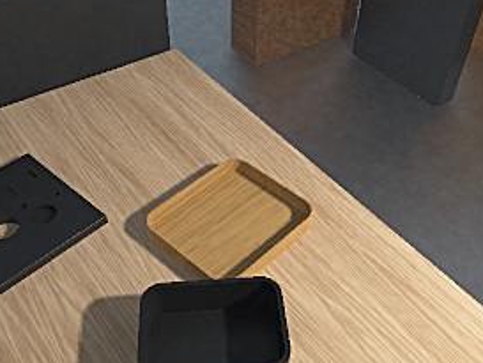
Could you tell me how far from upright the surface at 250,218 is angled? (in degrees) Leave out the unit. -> 90
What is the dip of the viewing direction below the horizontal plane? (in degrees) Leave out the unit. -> 44
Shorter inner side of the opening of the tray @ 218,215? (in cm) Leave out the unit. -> 16.6
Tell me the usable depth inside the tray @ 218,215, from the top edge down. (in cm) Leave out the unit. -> 2.6
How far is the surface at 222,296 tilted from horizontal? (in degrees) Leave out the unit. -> 90
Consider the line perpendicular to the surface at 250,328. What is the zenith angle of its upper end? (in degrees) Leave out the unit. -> 0
